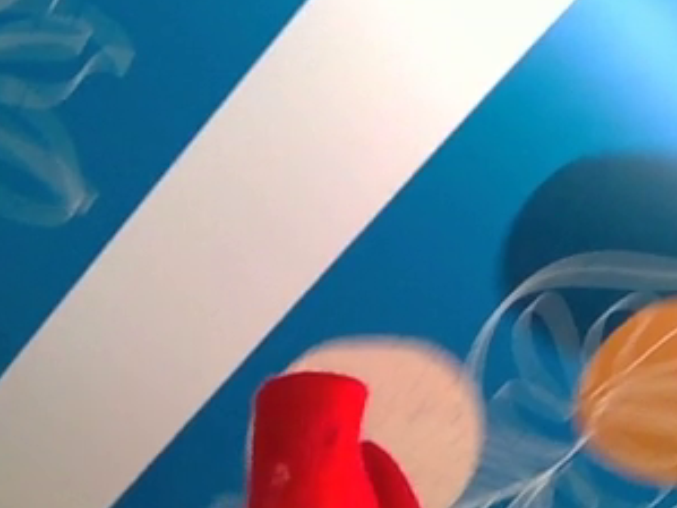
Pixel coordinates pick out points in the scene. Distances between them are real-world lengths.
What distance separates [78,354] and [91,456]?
0.277 feet

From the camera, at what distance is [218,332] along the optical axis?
0.63 metres

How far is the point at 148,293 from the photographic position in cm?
62.6

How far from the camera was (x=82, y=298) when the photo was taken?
628mm

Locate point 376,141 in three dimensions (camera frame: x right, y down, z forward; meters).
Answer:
(0.026, -0.072, 0.590)

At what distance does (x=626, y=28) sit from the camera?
563 millimetres

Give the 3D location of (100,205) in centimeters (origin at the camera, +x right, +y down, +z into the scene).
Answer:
(-15.7, -3.1, 60.7)

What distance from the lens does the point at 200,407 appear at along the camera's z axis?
65.4cm

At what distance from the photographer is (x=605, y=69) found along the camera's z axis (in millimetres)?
572

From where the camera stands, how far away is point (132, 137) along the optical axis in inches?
23.30

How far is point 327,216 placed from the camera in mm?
606

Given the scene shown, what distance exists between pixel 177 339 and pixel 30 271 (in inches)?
4.29

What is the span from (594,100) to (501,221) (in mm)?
98

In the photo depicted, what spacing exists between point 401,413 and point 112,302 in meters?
0.22

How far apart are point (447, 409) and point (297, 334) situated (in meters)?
0.12

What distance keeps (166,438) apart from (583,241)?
33.5 cm

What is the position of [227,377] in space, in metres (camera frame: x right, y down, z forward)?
(-0.080, 0.090, 0.645)

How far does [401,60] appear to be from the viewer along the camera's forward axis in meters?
0.57
